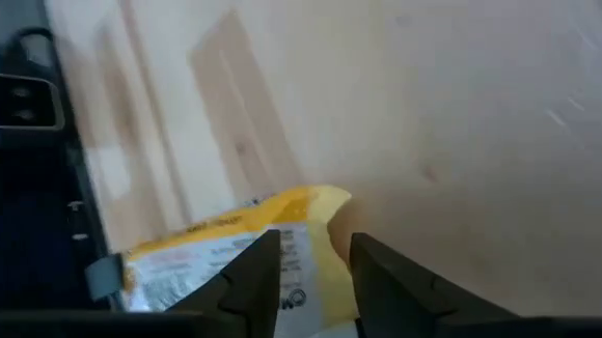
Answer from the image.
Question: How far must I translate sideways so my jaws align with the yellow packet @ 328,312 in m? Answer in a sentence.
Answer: Lining my fingers up with the yellow packet @ 328,312 takes a sideways move of 0.003 m to the right.

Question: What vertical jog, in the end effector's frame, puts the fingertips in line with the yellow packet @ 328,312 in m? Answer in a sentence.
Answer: In the wrist camera image, the vertical offset of the yellow packet @ 328,312 from the gripper's pointing line is 0.020 m down.

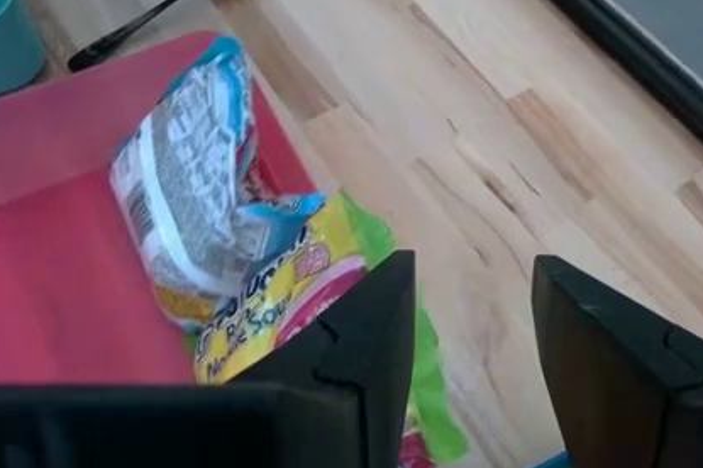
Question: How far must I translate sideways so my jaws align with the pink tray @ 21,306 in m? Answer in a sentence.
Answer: Lining my fingers up with the pink tray @ 21,306 takes a sideways move of 0.224 m to the left.

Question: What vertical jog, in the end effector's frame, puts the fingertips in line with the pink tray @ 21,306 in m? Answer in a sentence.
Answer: In the wrist camera image, the vertical offset of the pink tray @ 21,306 from the gripper's pointing line is 0.107 m down.

